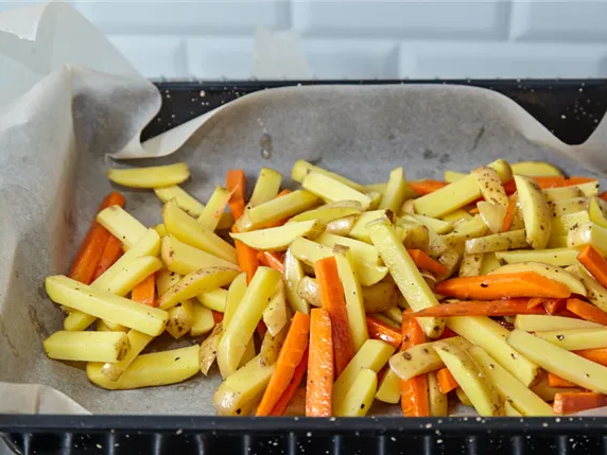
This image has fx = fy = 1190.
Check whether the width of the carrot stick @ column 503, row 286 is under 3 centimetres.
Yes
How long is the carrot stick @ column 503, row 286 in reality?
6.7 centimetres
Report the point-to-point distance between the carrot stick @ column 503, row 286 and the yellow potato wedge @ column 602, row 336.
5.5 centimetres
